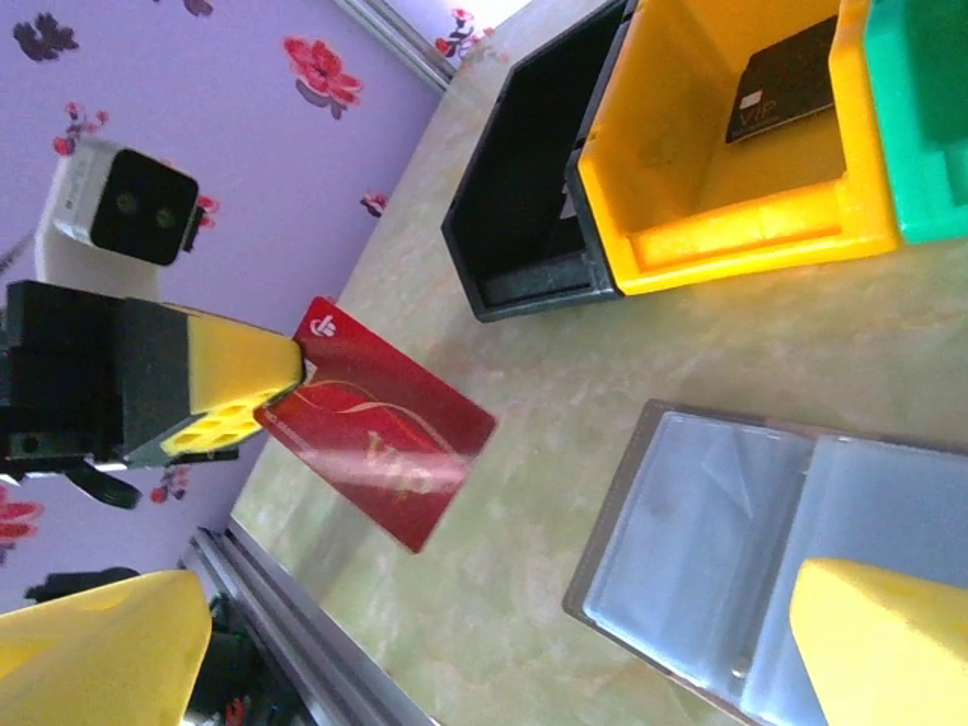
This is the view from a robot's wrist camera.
- If this image were shown on a transparent display and viewed from its back, is the dark card near x=784, y=82 to the left or right of the red VIP card near x=371, y=422?
- Left.
- If I add a logo on one half, which half makes it overlap the dark card near x=784, y=82, right or left?
- Right.
- Working up from the photo's lower edge, would the dark card near x=784, y=82 be met sooner than the red VIP card near x=371, y=422?
- No.
